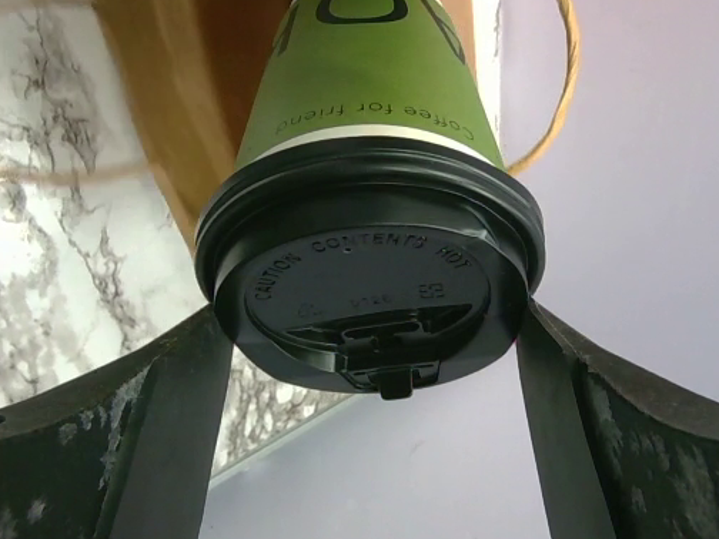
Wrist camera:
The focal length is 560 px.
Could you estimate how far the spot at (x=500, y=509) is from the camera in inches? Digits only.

21.3

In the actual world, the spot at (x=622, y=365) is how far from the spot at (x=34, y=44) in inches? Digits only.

15.9

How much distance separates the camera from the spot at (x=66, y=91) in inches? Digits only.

15.1

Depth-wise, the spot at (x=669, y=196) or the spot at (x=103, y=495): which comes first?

spot at (x=103, y=495)

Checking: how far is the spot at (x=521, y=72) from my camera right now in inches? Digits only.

26.7

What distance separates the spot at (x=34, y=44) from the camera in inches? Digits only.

14.3

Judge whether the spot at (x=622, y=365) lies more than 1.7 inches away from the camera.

Yes.

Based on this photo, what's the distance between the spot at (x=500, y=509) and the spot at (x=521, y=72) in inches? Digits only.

19.8

